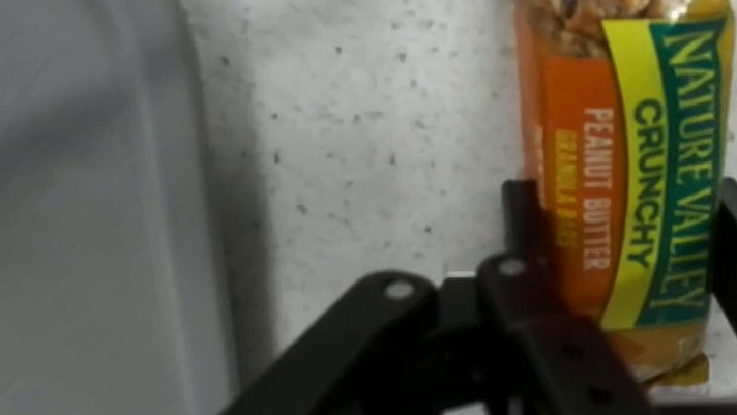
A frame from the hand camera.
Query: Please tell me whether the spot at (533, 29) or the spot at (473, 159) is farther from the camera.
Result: The spot at (473, 159) is the farther one.
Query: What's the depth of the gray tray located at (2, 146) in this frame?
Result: Maybe 18.1 cm.
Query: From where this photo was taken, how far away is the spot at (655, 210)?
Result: 13.8 cm.
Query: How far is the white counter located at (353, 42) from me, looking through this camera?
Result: It's roughly 16.2 cm from the lens.
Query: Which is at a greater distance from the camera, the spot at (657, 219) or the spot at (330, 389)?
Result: The spot at (657, 219) is deeper.
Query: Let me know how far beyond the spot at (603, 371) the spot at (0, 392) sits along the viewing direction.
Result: I'd say 12.1 cm.
